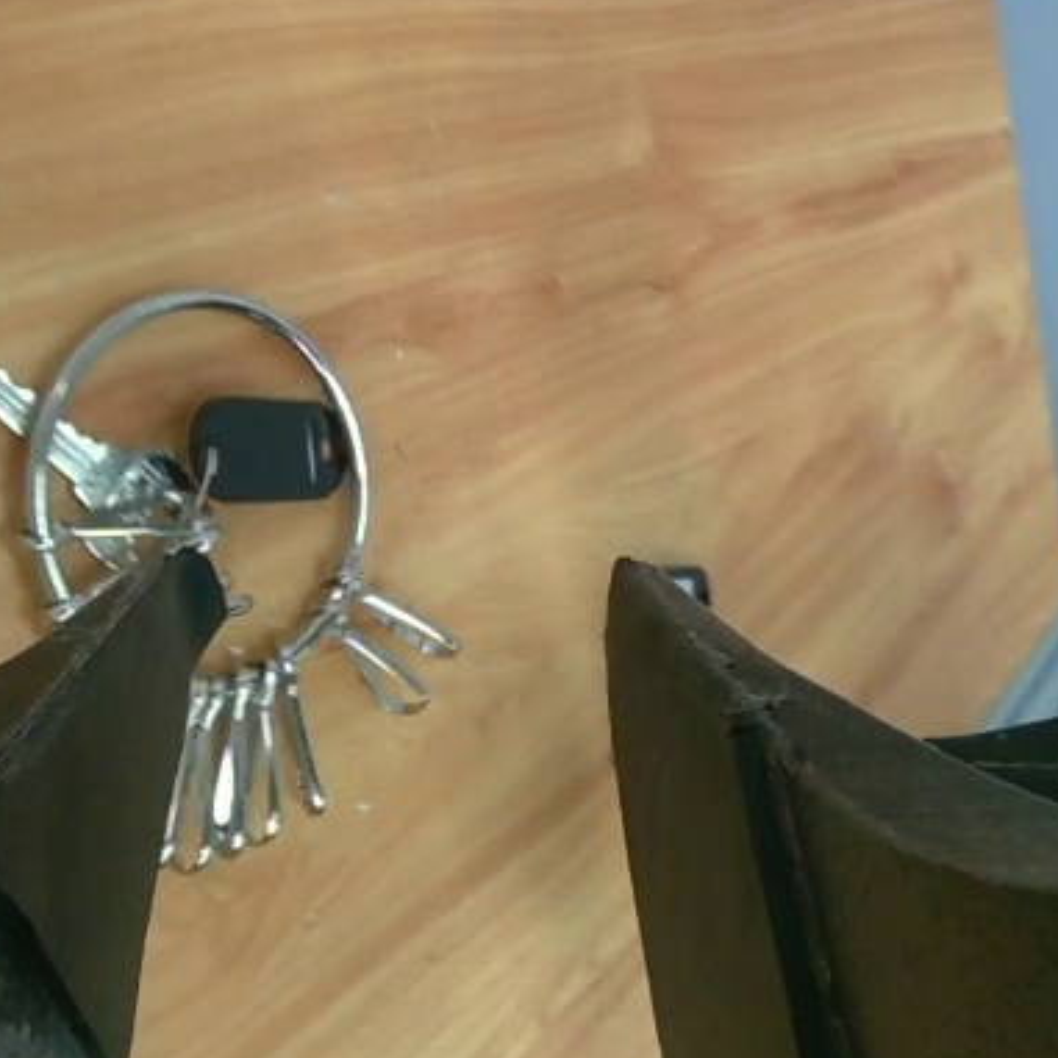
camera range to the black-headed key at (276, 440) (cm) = 26
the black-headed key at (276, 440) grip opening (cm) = 2
